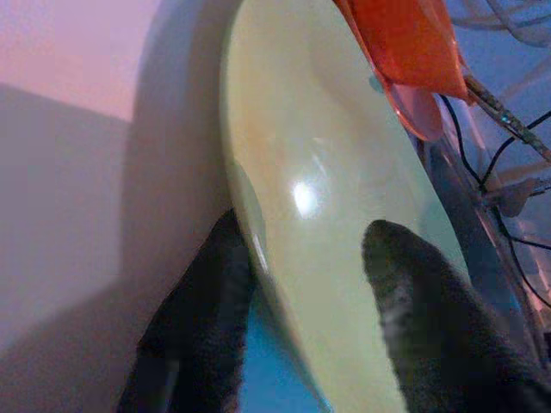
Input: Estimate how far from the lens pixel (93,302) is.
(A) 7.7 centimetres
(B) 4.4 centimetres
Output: A
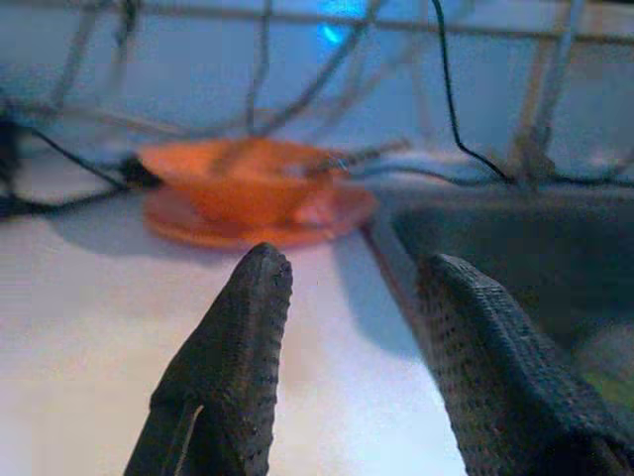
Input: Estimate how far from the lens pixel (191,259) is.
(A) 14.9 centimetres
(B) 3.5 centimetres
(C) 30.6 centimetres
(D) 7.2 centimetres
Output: C
